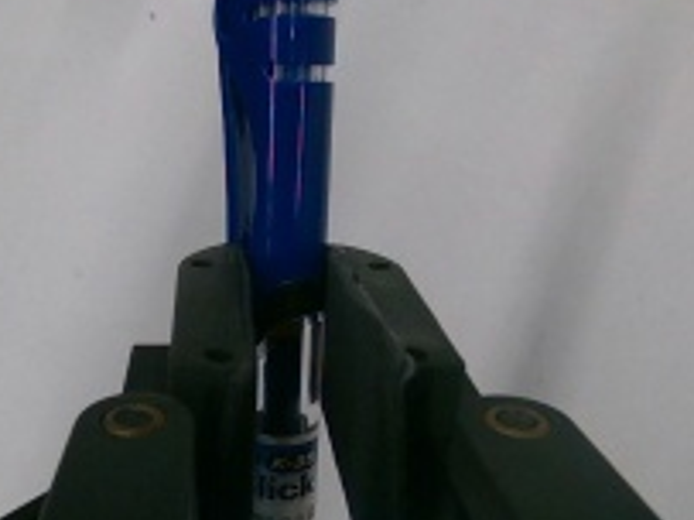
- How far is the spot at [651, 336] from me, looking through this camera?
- The spot at [651, 336] appears at a camera distance of 191 mm.
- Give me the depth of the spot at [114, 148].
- The range from the camera to the spot at [114, 148] is 220 mm.
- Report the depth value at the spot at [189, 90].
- The picture puts the spot at [189, 90] at a depth of 221 mm.
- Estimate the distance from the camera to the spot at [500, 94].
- The distance between the lens and the spot at [500, 94] is 207 mm.
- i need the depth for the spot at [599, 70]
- The depth of the spot at [599, 70] is 205 mm.
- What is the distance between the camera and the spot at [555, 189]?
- The distance between the lens and the spot at [555, 189] is 201 mm.
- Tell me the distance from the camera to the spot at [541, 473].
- Seen from the camera, the spot at [541, 473] lies at a depth of 69 mm.
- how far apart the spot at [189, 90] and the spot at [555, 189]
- The real-world distance between the spot at [189, 90] and the spot at [555, 189] is approximately 107 mm.
